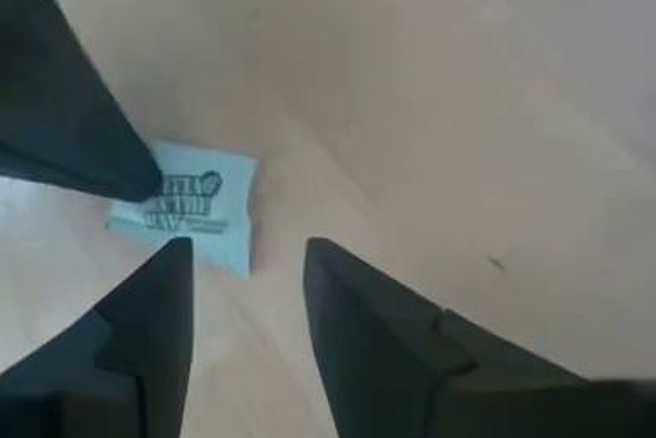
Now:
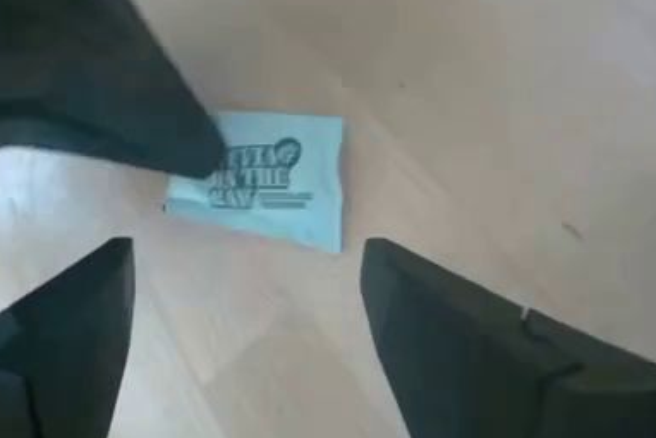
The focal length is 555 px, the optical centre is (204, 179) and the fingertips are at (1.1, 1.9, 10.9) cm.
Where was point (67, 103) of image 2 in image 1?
[18, 137]
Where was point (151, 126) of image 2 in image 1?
[96, 152]
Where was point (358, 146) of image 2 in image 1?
[268, 184]
